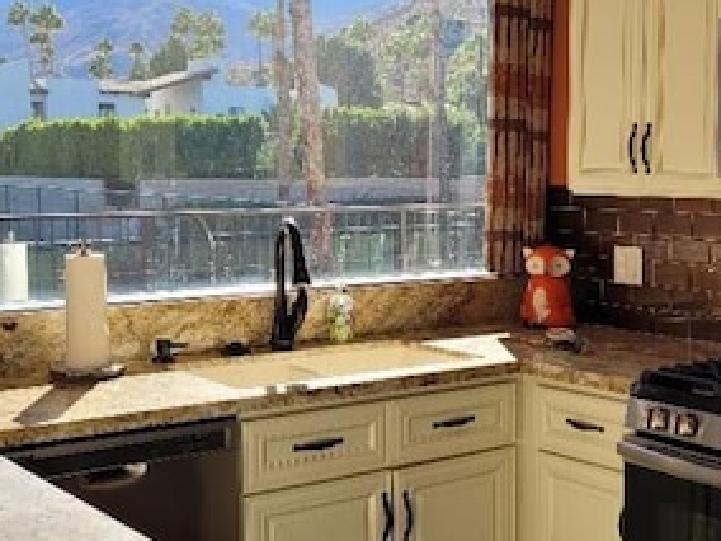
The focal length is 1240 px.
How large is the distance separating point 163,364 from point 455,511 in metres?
0.85

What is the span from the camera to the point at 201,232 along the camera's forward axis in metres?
3.59

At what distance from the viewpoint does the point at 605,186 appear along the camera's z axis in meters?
3.47

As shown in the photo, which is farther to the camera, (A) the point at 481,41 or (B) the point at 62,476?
(A) the point at 481,41

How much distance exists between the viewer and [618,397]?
9.76 feet

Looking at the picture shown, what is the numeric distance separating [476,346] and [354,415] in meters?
0.61

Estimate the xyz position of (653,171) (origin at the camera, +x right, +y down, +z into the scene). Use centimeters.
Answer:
(80, -27, 330)

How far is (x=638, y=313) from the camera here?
149 inches

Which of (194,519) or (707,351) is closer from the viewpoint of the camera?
(194,519)

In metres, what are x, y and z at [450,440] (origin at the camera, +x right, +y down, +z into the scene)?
(0.24, 0.44, 3.19)

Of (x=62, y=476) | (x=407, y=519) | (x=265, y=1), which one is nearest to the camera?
(x=62, y=476)

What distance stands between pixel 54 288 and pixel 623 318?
1.70 meters

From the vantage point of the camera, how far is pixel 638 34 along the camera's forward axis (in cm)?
333

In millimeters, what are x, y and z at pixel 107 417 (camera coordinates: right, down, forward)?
(-530, 312, 2667)

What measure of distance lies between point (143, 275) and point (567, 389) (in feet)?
3.99

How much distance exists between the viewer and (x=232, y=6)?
143 inches

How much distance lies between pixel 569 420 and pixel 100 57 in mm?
1595

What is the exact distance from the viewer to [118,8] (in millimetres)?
3463

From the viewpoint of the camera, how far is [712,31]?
10.2ft

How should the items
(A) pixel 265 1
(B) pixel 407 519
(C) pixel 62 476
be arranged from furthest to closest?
1. (A) pixel 265 1
2. (B) pixel 407 519
3. (C) pixel 62 476

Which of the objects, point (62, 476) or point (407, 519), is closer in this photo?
point (62, 476)

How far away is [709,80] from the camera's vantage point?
3134mm

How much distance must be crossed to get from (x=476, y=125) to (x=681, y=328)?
987 mm
